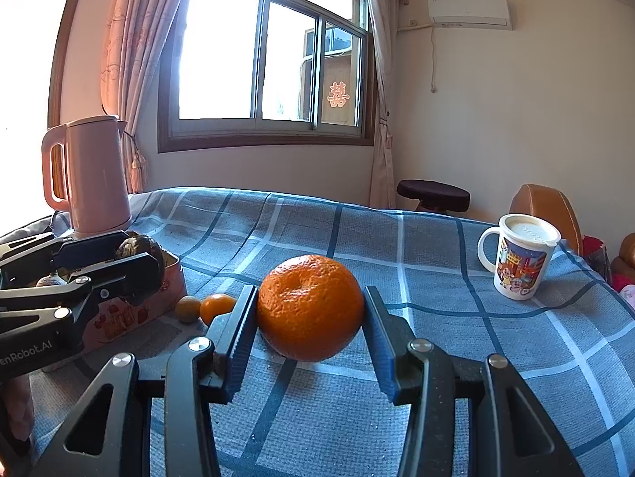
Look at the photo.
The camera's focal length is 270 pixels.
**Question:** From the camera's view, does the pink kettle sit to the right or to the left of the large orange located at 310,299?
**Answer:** left

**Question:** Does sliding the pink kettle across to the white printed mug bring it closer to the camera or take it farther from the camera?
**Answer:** closer

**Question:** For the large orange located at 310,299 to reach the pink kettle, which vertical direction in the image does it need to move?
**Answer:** up

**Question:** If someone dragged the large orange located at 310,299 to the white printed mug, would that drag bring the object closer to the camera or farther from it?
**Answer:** farther

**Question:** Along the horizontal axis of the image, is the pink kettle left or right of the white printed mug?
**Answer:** left

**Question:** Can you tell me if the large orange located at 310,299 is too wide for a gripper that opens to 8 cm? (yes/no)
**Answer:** no

